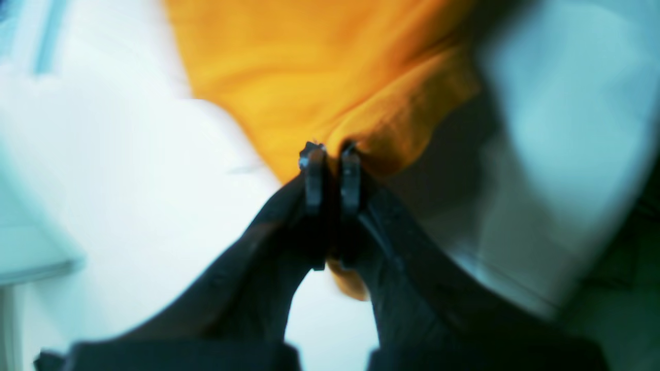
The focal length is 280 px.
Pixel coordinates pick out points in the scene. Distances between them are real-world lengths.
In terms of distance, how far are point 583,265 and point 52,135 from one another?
67.0 centimetres

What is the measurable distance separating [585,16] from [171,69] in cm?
36.6

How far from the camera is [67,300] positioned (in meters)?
0.444

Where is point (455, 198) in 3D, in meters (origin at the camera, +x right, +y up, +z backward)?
(0.086, -0.007, -0.201)

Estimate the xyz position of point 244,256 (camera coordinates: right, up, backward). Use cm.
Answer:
(-2.3, -1.7, -7.0)

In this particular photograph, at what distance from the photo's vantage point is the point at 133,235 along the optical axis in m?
0.360

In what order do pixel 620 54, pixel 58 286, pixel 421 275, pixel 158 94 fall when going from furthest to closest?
pixel 58 286 → pixel 158 94 → pixel 620 54 → pixel 421 275

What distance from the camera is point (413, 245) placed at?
0.232ft

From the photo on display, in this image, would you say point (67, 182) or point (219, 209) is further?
point (67, 182)

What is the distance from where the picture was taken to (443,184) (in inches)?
8.02

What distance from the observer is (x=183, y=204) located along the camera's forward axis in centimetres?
31.7

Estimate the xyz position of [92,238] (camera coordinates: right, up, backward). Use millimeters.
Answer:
(-354, -73, -403)

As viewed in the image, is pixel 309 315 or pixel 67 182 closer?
pixel 309 315

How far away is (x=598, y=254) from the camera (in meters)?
0.172

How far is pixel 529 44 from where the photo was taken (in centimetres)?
17.8

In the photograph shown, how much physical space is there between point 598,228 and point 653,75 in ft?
0.304

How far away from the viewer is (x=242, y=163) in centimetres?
27.9

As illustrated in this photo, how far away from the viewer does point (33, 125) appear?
461mm

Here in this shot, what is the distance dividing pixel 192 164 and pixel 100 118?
18.7 centimetres

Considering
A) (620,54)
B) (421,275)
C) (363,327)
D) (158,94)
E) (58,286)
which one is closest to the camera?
(421,275)

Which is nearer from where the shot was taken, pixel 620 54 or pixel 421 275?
pixel 421 275

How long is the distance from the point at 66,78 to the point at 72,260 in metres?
0.277

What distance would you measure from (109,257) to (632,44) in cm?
56.7
